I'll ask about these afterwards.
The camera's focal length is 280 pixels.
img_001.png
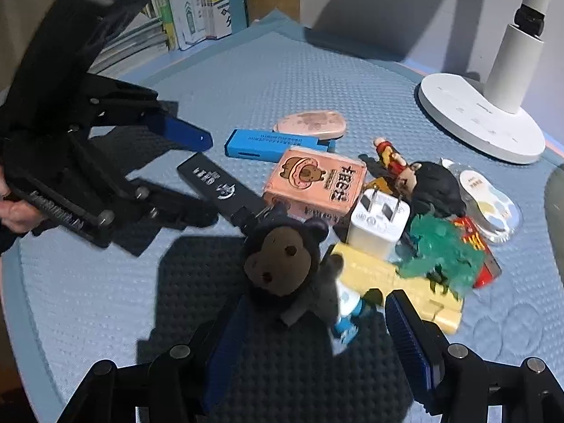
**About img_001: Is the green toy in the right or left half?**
Right

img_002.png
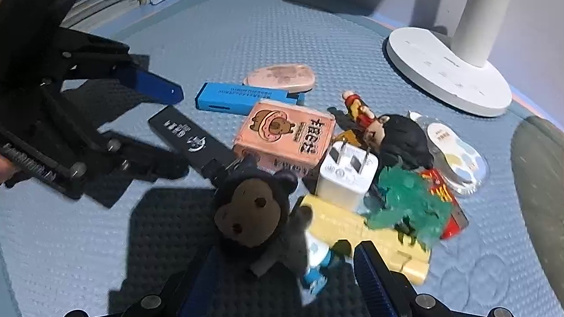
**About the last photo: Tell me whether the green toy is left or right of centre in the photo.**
Right

